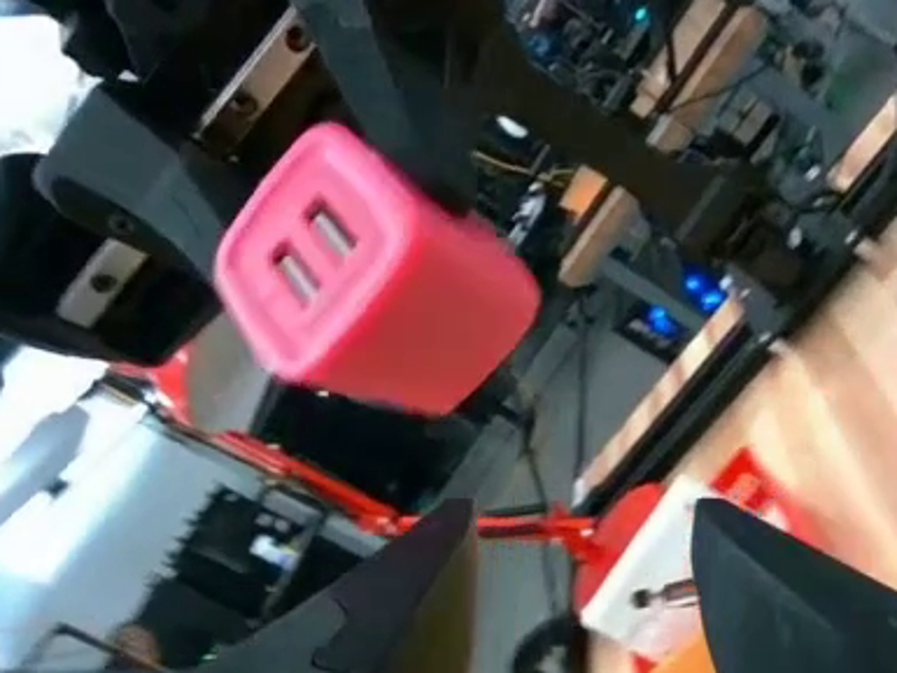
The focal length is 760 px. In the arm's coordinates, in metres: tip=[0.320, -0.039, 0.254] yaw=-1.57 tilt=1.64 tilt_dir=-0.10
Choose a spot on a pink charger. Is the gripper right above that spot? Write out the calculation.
Pink charger: pixel (378, 289)
Where the gripper would land: (589, 534)
Offset right in the picture ≈ 0.012 m (measured in the arm's xy plane; from this camera angle, the point appears left of the landing spot)
Offset up in the picture ≈ 0.003 m
Picture right, in the arm's axes = (cos(yaw), sin(yaw)) = (cos(-1.57), sin(-1.57)) = (0.001, -1.000)
Picture up, in the arm's axes = (-sin(yaw), cos(yaw)) = (1.000, 0.001)
Move = offset right × picture right + offset up × picture up = 0.012 × (0.001, -1.000) + 0.003 × (1.000, 0.001) = (0.003, -0.012) m
Goal = tip + move = (0.320, -0.039) + (0.003, -0.012) = (0.323, -0.051) m
Length of the move = √(0.003² + (-0.012)²) = 0.012 m
Lined up (within 0.02 m)? 0.012 < 0.02, so yes
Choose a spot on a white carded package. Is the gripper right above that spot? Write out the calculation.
White carded package: pixel (651, 627)
Where the gripper would land: (589, 534)
Offset right in the picture ≈ -0.132 m (measured in the arm's xy plane; from this camera angle, the point appears right of the landing spot)
Offset up in the picture ≈ 0.341 m (measured in the arm's xy plane; from this camera angle, the point appears below the landing spot)
Picture right, in the arm's axes = (cos(yaw), sin(yaw)) = (cos(-1.57), sin(-1.57)) = (0.001, -1.000)
Picture up, in the arm's axes = (-sin(yaw), cos(yaw)) = (1.000, 0.001)
Move = offset right × picture right + offset up × picture up = -0.132 × (0.001, -1.000) + 0.341 × (1.000, 0.001) = (0.341, 0.132) m
Goal = tip + move = (0.320, -0.039) + (0.341, 0.132) = (0.661, 0.093) m
Length of the move = √(0.341² + 0.132²) = 0.366 m
Lined up (within 0.02 m)? 0.366 ≥ 0.02, so no
